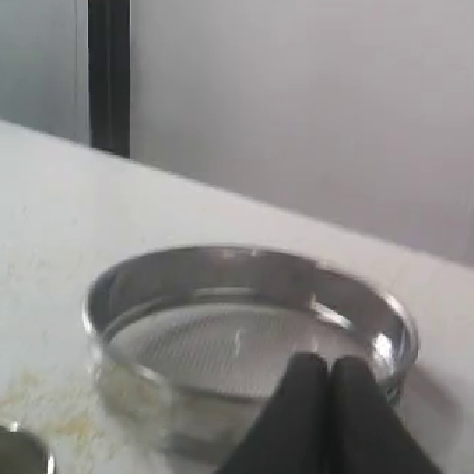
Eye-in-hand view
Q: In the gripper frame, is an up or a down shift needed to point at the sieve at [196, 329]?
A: Down.
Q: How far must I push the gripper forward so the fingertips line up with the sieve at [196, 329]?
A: About 34.4 cm.
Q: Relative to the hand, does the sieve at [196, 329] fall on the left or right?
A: Left.
